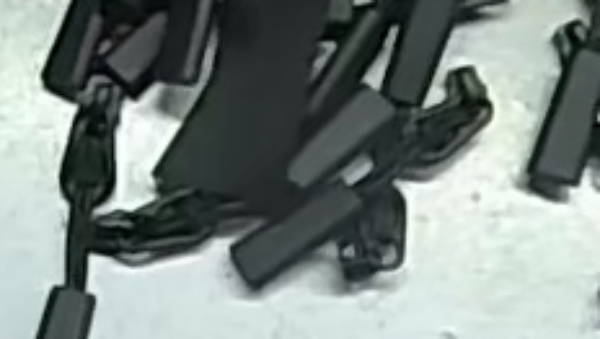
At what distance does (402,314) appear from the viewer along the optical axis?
0.256m

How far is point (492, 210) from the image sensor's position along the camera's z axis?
26.1 cm

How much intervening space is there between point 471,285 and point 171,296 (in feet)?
0.174

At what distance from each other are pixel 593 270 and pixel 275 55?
2.66 inches

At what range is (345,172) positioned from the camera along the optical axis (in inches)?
10.09

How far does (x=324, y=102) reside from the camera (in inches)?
10.06

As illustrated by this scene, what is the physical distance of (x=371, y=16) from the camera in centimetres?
26.1

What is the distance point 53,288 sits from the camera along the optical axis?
0.249 meters

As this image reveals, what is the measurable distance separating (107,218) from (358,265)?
44 millimetres

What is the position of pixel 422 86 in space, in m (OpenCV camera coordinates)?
(0.022, -0.015, 0.261)

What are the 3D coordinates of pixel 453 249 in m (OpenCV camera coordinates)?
(0.027, 0.014, 0.259)

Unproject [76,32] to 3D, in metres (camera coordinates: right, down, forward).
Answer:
(-0.040, -0.025, 0.261)

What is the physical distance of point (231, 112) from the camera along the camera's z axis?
0.257 m

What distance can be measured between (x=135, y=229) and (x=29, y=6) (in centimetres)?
4.8

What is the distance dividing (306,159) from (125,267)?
1.47 inches

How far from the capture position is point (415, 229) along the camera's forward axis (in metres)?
0.259

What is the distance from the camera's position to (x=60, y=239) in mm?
255
